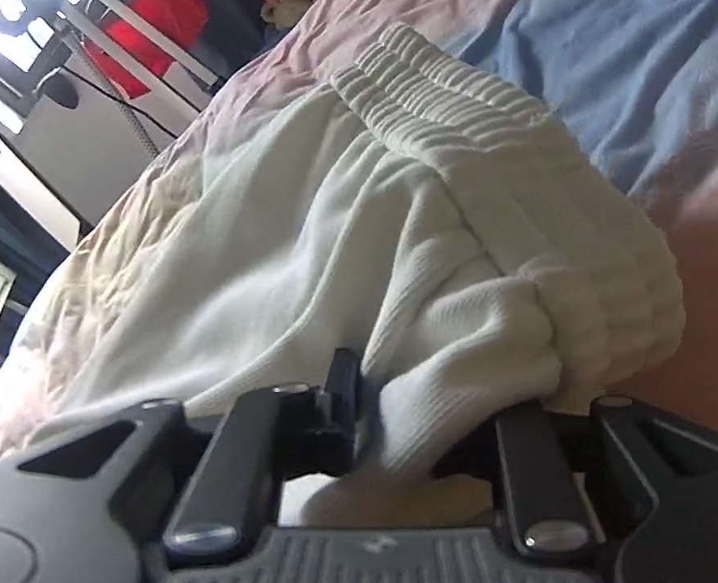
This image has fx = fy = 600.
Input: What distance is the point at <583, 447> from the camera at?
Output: Roughly 9.1 centimeters.
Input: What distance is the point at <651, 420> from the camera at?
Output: Roughly 8.4 centimeters.
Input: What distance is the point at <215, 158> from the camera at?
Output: Roughly 59.7 centimeters.
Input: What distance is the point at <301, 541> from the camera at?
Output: Roughly 6.0 centimeters.
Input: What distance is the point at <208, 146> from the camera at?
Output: Roughly 62.7 centimeters.
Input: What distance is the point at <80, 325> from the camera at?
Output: Roughly 63.6 centimeters.
